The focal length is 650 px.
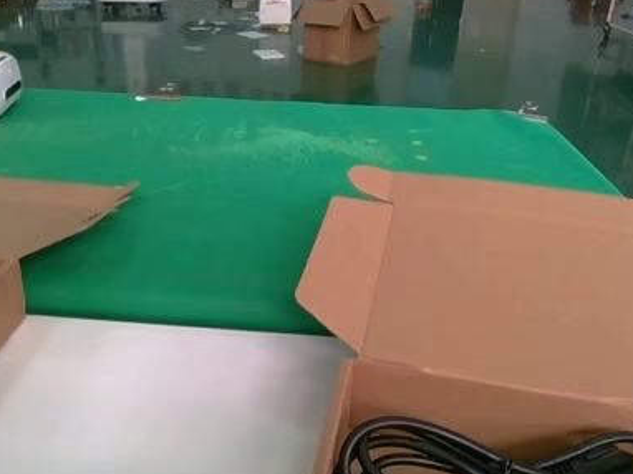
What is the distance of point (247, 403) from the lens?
41.2 cm

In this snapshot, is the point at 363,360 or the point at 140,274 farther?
the point at 140,274

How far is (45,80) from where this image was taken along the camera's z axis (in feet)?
13.814

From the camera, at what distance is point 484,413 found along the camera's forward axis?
357mm

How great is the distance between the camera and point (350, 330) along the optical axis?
38.0 centimetres

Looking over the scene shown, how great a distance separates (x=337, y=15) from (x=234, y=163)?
4.075 metres

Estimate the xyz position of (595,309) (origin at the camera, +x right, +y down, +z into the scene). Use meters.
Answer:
(0.175, 0.046, 0.416)

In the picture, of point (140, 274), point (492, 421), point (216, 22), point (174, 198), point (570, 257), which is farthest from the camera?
point (216, 22)

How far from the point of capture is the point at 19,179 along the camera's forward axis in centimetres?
69.7

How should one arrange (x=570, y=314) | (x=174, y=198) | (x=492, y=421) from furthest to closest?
(x=174, y=198) → (x=570, y=314) → (x=492, y=421)

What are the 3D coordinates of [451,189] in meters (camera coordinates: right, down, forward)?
(0.109, -0.038, 0.537)

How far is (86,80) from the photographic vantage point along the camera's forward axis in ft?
13.882

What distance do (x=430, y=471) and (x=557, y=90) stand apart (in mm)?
4665

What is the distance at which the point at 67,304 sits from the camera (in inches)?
19.32

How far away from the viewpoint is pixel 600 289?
1.430 ft

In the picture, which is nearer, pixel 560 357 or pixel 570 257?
pixel 560 357

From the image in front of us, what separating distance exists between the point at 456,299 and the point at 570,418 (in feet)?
0.326

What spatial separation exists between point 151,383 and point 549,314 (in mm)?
260

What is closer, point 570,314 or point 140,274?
point 570,314

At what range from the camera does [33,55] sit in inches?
187.81

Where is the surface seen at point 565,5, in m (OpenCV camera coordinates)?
(2.619, -2.430, 7.133)

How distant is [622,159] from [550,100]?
1005 mm

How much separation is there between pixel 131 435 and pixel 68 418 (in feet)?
0.142
